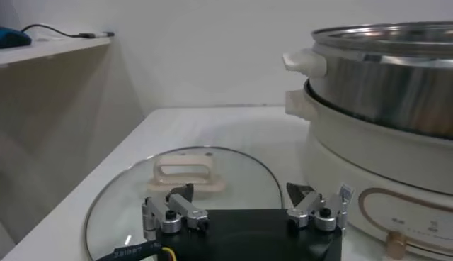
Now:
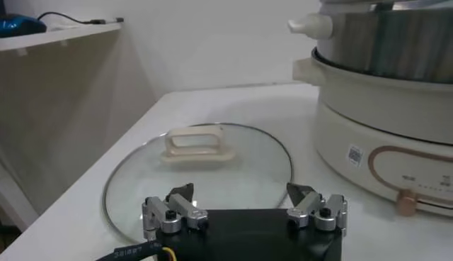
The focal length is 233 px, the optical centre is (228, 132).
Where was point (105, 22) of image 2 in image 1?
[94, 36]
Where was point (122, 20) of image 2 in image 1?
[113, 34]
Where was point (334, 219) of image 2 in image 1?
on the gripper
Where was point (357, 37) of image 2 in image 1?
[351, 81]
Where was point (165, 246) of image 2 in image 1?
on the gripper
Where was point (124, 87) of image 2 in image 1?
[111, 101]
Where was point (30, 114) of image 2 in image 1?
[6, 124]
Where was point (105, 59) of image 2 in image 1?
[92, 73]
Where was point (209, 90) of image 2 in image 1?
[198, 108]
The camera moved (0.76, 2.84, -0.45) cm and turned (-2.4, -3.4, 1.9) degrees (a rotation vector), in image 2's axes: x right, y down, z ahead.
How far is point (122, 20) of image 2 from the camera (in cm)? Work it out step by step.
Match in image 1: (113, 34)
Lens distortion: small
Without the rotation = (113, 34) rotated by (2.4, 3.4, -1.9) degrees = (125, 29)
Parallax in y = 29 - 20 = 9 px, too small to triangulate
Estimated depth ≈ 63.5 cm
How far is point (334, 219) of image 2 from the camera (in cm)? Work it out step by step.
Match in image 1: it moves with the camera, so can't triangulate
Estimated depth ≈ 14.9 cm
